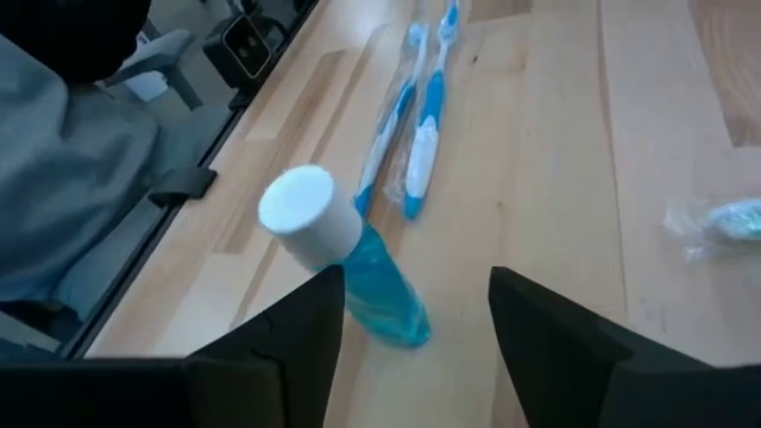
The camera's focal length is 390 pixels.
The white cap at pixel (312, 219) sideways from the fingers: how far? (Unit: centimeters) left: 2.7 cm
